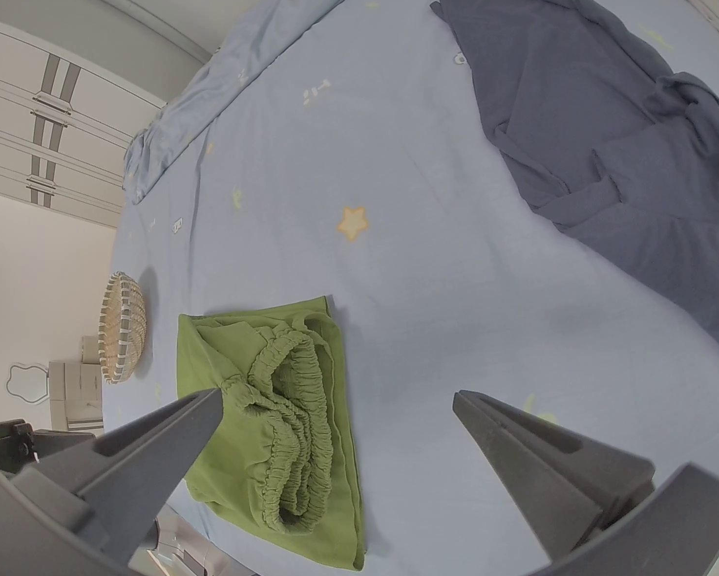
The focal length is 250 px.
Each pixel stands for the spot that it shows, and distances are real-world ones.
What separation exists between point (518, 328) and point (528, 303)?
1.9 cm

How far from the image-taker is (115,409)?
0.571 metres

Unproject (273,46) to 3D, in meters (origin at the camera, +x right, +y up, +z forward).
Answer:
(-0.172, 0.514, 0.382)

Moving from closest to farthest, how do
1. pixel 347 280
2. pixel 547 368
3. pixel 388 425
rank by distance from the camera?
pixel 547 368, pixel 388 425, pixel 347 280

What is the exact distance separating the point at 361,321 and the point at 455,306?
3.18 inches

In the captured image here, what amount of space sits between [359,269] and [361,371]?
0.298 feet

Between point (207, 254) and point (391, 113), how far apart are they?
34.1cm

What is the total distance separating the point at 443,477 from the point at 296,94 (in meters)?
0.510

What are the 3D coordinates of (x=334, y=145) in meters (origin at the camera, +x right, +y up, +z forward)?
(-0.027, 0.167, 0.271)

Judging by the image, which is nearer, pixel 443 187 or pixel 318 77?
pixel 443 187

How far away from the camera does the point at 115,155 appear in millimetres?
966

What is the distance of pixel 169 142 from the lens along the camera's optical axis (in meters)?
0.568

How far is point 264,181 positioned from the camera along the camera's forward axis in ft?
1.065

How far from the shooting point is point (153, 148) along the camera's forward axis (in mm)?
632

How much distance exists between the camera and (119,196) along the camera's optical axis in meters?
1.302

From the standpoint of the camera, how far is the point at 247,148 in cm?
36.8

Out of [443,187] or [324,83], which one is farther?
[324,83]

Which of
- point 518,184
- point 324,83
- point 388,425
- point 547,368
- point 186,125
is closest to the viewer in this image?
point 547,368

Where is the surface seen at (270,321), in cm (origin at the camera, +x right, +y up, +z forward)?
(-8.7, -3.3, 24.0)

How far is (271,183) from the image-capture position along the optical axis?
0.316 meters

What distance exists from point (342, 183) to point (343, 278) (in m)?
0.104

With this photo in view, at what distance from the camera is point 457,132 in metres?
0.203
